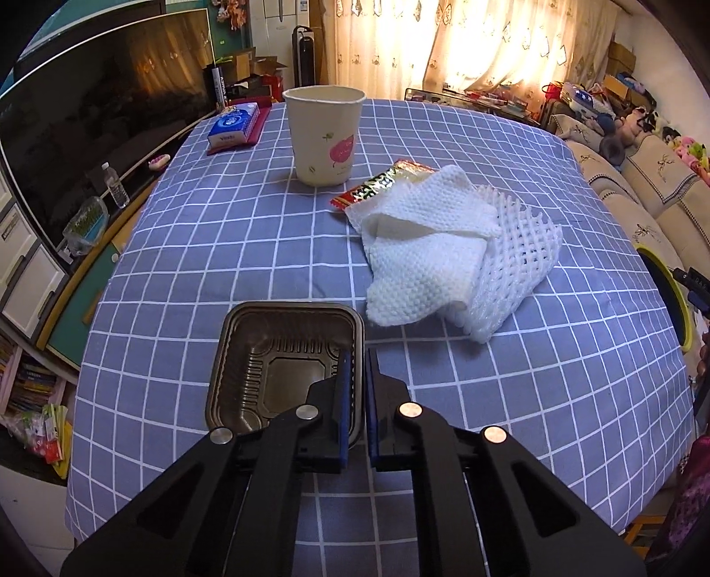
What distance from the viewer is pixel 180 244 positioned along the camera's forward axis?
0.189 metres

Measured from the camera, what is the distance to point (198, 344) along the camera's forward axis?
0.464 feet

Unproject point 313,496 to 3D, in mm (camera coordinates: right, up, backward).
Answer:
(-18, -94, -99)

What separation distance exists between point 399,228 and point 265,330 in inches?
4.04

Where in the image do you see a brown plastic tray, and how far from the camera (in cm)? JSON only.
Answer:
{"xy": [275, 355], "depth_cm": 13.6}

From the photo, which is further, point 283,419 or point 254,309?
point 254,309

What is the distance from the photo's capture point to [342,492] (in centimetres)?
10.1

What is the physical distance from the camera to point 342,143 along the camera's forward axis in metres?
0.194

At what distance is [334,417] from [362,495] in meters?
0.060

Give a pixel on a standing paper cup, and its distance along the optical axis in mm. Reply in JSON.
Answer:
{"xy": [323, 132], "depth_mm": 183}

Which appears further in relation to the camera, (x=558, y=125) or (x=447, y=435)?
(x=558, y=125)

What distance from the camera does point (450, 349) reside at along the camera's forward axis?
143 mm

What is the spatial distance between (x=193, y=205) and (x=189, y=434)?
0.201 meters

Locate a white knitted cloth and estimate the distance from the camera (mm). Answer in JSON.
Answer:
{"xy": [425, 248], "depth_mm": 158}

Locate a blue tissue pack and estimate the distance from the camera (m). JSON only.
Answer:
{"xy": [234, 121], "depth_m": 0.277}

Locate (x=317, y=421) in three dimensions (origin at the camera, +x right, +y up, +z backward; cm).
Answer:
(-1.0, -3.8, -7.3)

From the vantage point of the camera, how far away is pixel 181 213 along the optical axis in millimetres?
212

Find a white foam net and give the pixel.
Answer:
(514, 266)

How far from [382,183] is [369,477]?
19.5 centimetres

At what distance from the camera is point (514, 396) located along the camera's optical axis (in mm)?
126

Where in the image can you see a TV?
(89, 111)

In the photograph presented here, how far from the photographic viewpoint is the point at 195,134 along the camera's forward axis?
0.317 m

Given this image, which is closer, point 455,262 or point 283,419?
point 283,419
